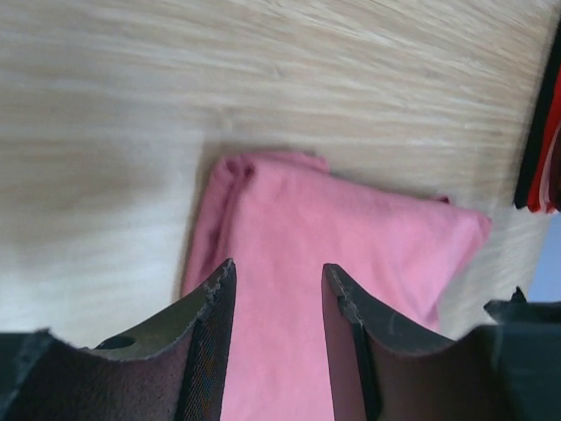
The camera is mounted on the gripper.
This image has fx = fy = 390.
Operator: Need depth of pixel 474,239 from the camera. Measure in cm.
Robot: 33.0 centimeters.
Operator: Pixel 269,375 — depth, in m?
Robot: 0.221 meters.
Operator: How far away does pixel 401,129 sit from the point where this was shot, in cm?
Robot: 28.4 centimeters.
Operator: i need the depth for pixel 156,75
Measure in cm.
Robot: 16.4 centimeters.
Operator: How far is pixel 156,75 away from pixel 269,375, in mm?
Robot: 167 millimeters.
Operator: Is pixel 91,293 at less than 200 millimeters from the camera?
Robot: Yes.
